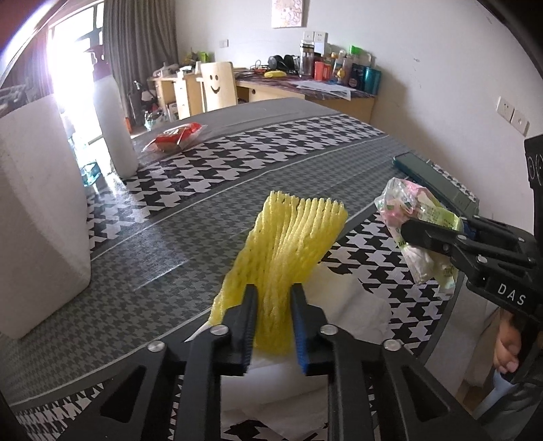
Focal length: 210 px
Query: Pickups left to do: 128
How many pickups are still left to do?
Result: 128 pickups
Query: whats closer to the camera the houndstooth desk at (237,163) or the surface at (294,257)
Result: The surface at (294,257)
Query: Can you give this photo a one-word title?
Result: Gripper
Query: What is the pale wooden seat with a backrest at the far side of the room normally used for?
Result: Sitting on
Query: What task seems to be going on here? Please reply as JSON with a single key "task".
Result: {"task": "handling a crumpled yellow cloth or wrapper on a table with a gripper"}
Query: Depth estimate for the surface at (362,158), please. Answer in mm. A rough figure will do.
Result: 271 millimetres
